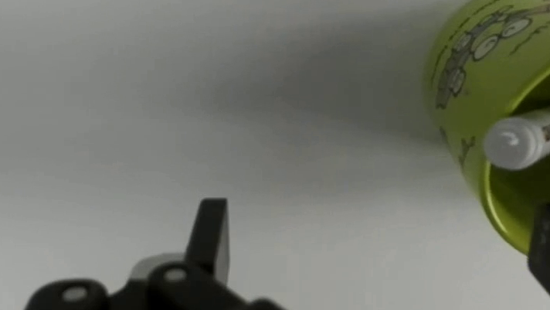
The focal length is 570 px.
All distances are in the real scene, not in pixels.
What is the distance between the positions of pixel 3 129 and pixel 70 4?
7.5 centimetres

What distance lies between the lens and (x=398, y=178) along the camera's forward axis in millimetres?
286

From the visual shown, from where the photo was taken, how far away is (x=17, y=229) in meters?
0.31

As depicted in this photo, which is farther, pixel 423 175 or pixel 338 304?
pixel 338 304

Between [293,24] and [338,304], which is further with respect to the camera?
[338,304]

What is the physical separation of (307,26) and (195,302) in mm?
173

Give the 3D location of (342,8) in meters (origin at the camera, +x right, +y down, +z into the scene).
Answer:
(0.030, -0.065, 0.250)

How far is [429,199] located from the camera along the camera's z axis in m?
0.29

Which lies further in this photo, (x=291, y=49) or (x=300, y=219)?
(x=300, y=219)

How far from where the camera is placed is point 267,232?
0.30 metres

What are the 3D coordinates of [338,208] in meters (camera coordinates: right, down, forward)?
(0.033, 0.028, 0.295)

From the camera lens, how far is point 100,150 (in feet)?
0.93

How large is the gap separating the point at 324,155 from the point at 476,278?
0.370 feet

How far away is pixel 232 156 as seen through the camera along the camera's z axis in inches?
11.18

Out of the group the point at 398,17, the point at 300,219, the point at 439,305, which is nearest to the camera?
the point at 398,17

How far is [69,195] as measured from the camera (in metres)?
0.30

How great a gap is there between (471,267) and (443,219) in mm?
35

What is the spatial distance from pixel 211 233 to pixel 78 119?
16.8 cm

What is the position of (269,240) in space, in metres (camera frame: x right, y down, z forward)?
(-0.003, 0.046, 0.305)

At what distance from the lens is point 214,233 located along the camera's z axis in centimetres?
13.5

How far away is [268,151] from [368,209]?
0.200 feet

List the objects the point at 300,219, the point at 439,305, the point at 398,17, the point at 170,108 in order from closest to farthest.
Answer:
1. the point at 398,17
2. the point at 170,108
3. the point at 300,219
4. the point at 439,305

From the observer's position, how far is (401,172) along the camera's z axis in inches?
11.18
